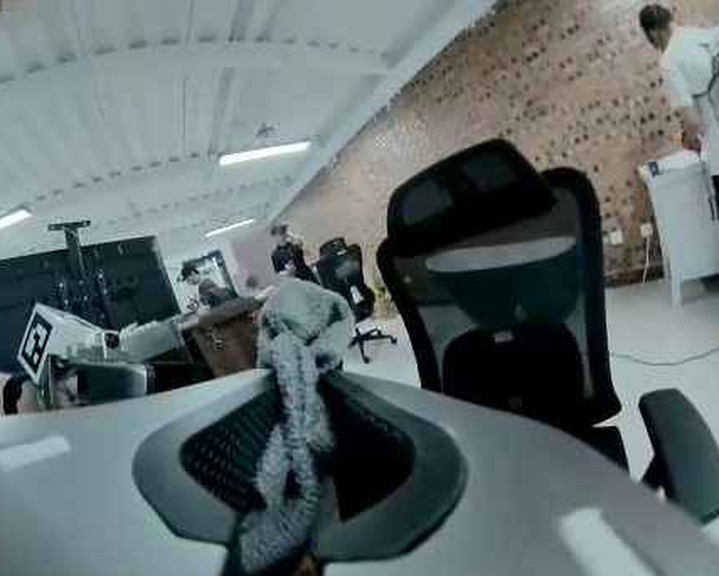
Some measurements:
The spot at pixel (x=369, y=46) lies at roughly 1.95 meters from the camera.
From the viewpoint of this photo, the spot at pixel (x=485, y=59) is 1.65 meters away.
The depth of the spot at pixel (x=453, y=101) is 2.05 meters.
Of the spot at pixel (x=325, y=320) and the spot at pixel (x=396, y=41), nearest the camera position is the spot at pixel (x=325, y=320).
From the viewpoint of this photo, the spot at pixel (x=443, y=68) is 1.93 meters away.
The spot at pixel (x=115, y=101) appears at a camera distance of 1.11 meters.
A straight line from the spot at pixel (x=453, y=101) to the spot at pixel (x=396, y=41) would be 0.96 meters long.
